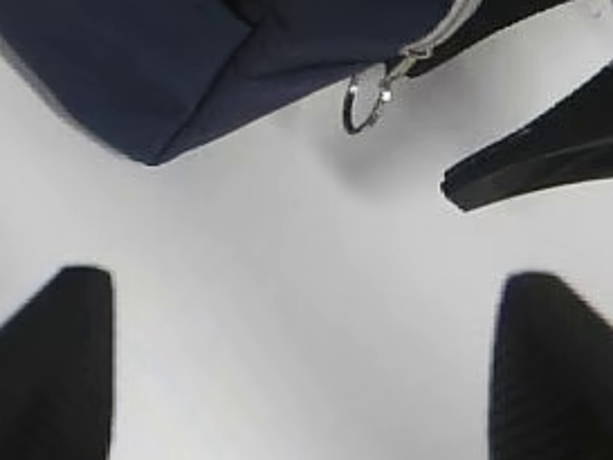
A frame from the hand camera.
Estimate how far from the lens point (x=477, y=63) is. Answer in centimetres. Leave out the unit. 43.0
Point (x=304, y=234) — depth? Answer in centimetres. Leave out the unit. 40.7
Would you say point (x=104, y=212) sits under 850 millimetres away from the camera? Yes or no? yes
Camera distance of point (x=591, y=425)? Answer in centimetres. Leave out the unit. 9.3
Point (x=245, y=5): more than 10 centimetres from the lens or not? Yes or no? yes
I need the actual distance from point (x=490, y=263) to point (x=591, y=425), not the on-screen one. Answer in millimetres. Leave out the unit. 330
